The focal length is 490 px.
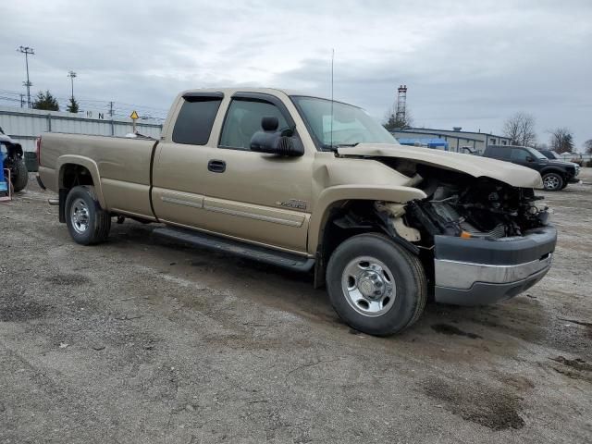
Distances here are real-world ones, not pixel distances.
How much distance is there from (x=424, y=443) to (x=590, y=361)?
1876mm

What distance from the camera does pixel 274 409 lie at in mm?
2826

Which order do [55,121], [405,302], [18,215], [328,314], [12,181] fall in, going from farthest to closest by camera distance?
[55,121] → [12,181] → [18,215] → [328,314] → [405,302]

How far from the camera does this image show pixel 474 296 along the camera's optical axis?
352 cm

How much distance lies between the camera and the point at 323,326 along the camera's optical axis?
13.5 feet

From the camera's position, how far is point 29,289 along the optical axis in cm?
473

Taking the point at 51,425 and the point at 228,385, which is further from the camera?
the point at 228,385

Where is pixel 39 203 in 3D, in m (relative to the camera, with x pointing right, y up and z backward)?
(-5.45, 0.38, -10.50)

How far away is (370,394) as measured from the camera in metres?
3.04

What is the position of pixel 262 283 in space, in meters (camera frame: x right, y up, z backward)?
(-0.36, -0.65, -5.24)

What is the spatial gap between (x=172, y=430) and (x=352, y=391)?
1106mm

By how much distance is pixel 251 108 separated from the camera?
4875mm

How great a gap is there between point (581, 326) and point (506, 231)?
1.21 metres

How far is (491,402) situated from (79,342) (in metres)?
2.84

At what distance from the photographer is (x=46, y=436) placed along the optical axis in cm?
249

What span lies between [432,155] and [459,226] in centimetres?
57

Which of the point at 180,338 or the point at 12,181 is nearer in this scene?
the point at 180,338

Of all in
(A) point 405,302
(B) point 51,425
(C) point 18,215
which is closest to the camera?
(B) point 51,425

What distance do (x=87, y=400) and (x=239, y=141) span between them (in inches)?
110

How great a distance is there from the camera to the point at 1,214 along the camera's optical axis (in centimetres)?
897

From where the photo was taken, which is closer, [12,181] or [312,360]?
[312,360]

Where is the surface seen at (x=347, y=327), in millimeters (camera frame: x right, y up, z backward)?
(426, -878, -4102)

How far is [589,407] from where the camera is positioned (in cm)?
299
